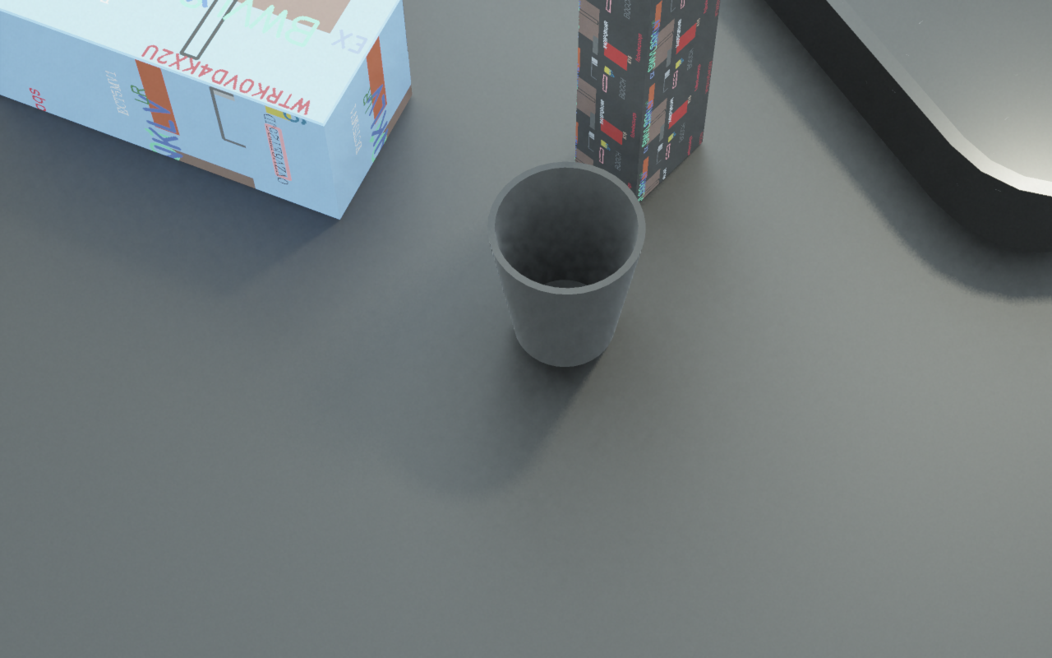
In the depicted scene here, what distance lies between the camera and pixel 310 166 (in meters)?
0.826

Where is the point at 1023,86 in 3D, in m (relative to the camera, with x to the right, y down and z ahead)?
(0.239, -0.116, 0.887)

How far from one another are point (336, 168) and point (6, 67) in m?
0.172

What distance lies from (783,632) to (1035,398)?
159 mm

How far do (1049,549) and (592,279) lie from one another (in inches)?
8.94

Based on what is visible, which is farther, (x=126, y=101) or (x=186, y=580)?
(x=126, y=101)

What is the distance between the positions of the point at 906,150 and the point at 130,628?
1.341 feet

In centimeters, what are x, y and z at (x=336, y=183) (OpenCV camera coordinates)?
(-8.5, -6.5, 83.3)

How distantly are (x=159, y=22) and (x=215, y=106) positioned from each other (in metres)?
0.046

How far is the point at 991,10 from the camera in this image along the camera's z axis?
0.911 meters

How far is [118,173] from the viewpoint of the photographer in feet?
2.854

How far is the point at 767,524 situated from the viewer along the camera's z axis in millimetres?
778

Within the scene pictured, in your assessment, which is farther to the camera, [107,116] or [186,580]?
[107,116]

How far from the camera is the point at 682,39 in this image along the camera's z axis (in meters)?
0.781

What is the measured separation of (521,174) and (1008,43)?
27.9cm

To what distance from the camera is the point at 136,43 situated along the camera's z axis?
32.08 inches

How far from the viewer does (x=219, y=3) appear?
0.826 metres

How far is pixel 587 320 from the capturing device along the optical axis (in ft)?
2.532

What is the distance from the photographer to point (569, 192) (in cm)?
78.7

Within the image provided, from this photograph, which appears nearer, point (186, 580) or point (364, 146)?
point (186, 580)

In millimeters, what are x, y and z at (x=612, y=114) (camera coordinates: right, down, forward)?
(38, -94, 814)
